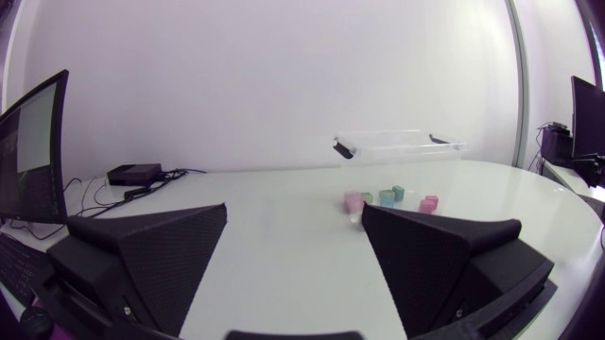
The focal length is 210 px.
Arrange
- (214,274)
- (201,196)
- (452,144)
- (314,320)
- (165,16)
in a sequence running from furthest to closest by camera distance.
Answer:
1. (165,16)
2. (201,196)
3. (452,144)
4. (214,274)
5. (314,320)

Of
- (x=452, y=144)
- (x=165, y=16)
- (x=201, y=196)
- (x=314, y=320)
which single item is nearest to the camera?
(x=314, y=320)

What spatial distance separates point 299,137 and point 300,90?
0.570 feet

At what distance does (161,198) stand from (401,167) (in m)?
0.656

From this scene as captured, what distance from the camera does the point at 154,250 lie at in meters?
0.050

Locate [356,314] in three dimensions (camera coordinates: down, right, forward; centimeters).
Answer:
(20.9, 8.3, 21.4)

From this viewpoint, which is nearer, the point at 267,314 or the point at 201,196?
the point at 267,314

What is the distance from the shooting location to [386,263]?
0.078 meters

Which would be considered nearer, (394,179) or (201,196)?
(394,179)

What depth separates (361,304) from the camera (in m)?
0.228

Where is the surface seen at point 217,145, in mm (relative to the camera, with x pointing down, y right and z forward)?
(-31, -292, 791)

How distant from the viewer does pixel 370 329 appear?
0.185 metres

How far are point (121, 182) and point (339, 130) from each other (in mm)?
903

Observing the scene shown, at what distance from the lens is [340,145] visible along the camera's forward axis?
1.407 ft

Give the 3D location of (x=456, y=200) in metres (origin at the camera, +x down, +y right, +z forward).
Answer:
(0.130, 0.450, 0.459)

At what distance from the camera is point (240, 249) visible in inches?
14.28

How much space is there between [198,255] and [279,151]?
2.401ft

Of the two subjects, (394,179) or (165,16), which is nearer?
(394,179)

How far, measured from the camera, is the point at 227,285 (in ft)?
0.892

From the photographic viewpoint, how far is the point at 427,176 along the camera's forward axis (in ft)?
1.211

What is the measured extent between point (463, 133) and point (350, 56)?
2.237ft

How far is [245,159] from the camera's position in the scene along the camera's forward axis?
808 millimetres

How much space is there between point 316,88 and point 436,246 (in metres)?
0.743
